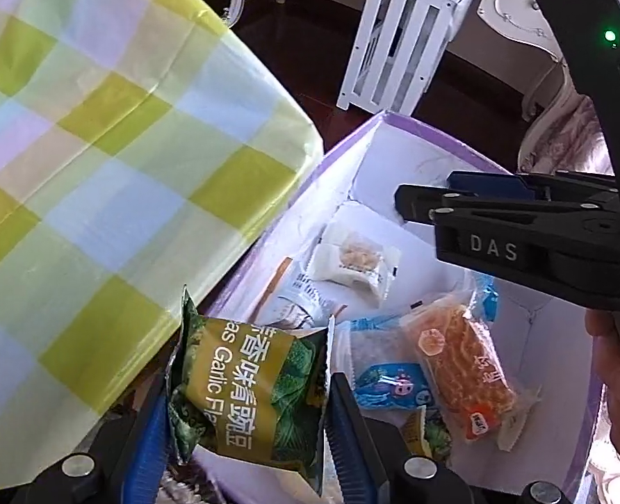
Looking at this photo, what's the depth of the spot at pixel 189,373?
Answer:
10.5 cm
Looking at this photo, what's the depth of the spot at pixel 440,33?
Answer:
96.2 cm
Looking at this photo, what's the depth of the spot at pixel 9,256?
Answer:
17.7 cm
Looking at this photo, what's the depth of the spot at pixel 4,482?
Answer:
12.3 cm
